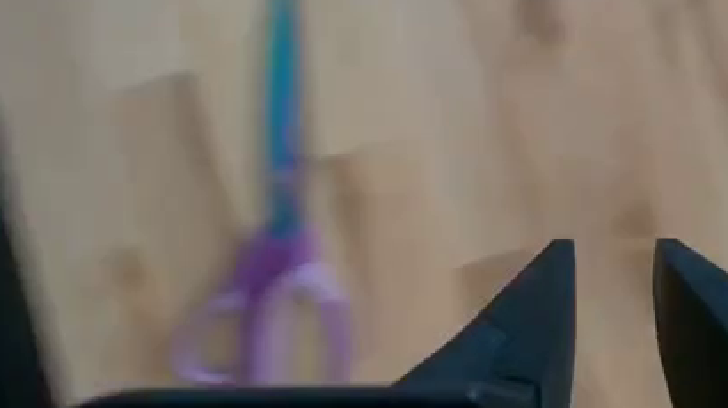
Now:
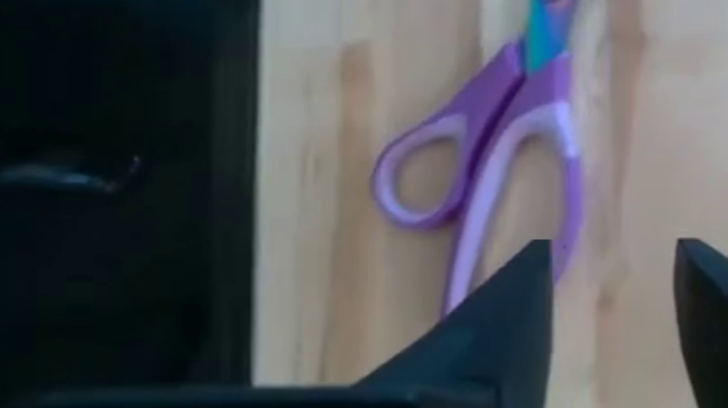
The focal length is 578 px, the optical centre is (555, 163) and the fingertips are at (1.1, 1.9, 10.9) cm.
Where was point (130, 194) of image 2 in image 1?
out of view
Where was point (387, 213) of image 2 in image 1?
[191, 383]
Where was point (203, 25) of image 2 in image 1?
out of view
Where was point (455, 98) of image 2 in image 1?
[227, 278]
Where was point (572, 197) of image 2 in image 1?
[341, 329]
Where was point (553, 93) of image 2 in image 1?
[307, 253]
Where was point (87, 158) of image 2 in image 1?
out of view
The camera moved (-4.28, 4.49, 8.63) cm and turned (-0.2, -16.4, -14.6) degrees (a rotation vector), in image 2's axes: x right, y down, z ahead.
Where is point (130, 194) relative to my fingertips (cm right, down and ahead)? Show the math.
Same point in image 1: out of view, so can't triangulate
Depth by eye ≈ 23.8 cm
Right of the camera ≈ -17.8 cm
Down from the camera ≈ 1.3 cm
From the fingertips = (right, down, depth) − fingertips = (-17.8, 1.3, 23.8) − (1.1, 1.9, 10.9) = (-18.9, -0.6, 12.9) cm
Between the fingers? no
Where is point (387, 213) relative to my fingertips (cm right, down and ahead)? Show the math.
Same point in image 1: (191, 383)
Lens distortion: small
Corrected for the turn = (191, 383) rotated by (0.2, 16.4, 14.6) degrees = (355, 286)
Shift in y = 286 − 213 = 73 px
Pixels from centre = 286 − 163 = 123 px
Depth = (focal length × move down − pixels from centre × move ahead) / shift = (578 × 4.49 − 123 × 8.63) / 73 = (2595.22 − 1061.49) / 73 = 1533.73 / 73 = 21.0 cm
Right of the camera = (x − centre x) × depth / focal length = (387 − 555) × 21.0 / 578 = -6.1 cm
Down from the camera = (y − centre y) × depth / focal length = (213 − 163) × 21.0 / 578 = 1.8 cm
From the fingertips = (right, down, depth) − fingertips = (-6.1, 1.8, 21.0) − (1.1, 1.9, 10.9) = (-7.2, -0.1, 10.1) cm
Between the fingers? no
